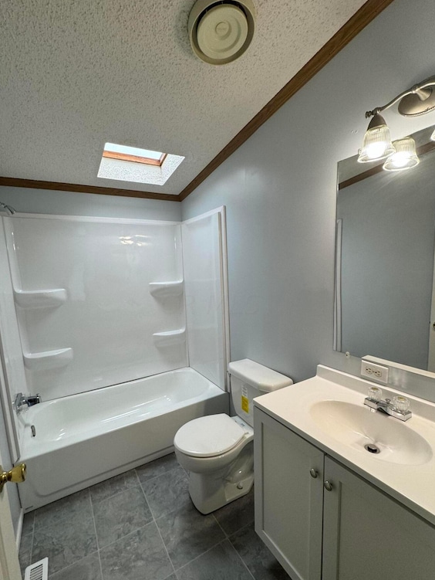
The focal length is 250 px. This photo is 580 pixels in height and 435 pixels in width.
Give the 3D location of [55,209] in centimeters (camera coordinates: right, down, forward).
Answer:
(-149, -73, 230)

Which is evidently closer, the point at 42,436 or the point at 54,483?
the point at 54,483

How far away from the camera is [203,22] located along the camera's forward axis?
38.4 inches

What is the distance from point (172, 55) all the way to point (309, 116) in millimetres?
722

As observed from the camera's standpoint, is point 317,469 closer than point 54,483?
Yes

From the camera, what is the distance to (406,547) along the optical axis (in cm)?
65

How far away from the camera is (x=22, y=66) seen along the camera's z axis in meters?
1.10

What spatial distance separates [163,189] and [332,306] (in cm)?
207

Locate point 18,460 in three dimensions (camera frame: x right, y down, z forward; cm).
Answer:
(-129, 111, 152)

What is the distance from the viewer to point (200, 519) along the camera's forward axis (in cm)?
147

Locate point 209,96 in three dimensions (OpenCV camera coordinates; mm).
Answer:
(-47, -1025, 1400)

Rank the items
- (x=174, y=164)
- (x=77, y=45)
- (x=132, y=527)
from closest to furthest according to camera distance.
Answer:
(x=77, y=45)
(x=132, y=527)
(x=174, y=164)

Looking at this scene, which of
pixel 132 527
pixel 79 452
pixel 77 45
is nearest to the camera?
pixel 77 45

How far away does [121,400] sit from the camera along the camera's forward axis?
98.0 inches

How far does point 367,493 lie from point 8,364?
2.08 meters

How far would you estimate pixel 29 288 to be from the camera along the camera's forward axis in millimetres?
2189

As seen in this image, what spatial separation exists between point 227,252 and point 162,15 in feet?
4.48

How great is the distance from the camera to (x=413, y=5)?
973mm

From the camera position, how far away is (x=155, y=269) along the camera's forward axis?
276cm

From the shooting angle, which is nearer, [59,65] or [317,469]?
[317,469]

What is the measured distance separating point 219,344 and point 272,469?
1235 millimetres

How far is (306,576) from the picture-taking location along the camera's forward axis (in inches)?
37.3

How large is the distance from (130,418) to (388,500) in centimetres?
185
